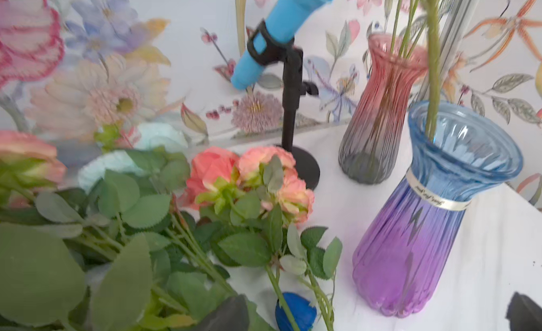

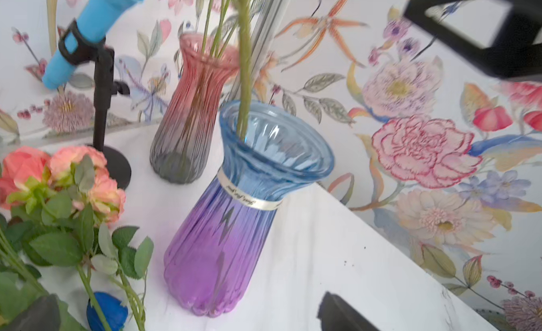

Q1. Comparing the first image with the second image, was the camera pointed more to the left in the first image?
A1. Yes

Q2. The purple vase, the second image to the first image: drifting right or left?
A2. Right

